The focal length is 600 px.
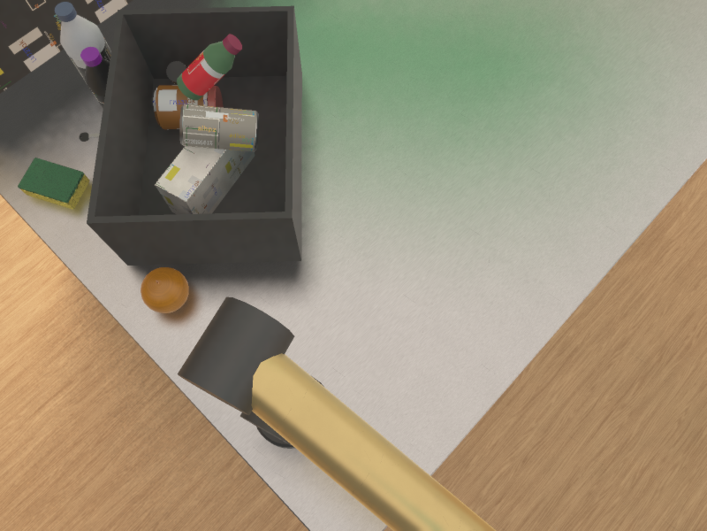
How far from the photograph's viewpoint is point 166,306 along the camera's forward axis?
949mm

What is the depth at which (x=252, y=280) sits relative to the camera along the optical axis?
1018 mm

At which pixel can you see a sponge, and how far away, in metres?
(54, 183), 1.050 metres

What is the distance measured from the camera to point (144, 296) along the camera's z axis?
94.7 centimetres

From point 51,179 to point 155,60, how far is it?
28.9cm

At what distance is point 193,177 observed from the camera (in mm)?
971

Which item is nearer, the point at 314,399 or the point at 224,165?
the point at 314,399

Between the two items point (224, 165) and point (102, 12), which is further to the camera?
point (102, 12)

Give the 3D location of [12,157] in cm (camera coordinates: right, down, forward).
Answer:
(-63.2, -20.1, 110.6)

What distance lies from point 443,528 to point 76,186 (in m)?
0.847

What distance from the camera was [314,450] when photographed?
1.877ft

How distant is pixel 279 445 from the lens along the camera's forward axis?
2.919ft

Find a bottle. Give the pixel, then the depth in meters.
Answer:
[209,67], 0.982 meters

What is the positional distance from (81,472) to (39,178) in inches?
37.76

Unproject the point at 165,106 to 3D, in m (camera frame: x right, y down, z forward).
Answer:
(-0.333, -0.281, 1.057)

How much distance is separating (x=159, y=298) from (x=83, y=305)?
1028 mm

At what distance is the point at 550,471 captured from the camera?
165.1cm

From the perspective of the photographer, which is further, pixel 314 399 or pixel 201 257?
pixel 201 257

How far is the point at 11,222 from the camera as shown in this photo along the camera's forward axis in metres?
1.925
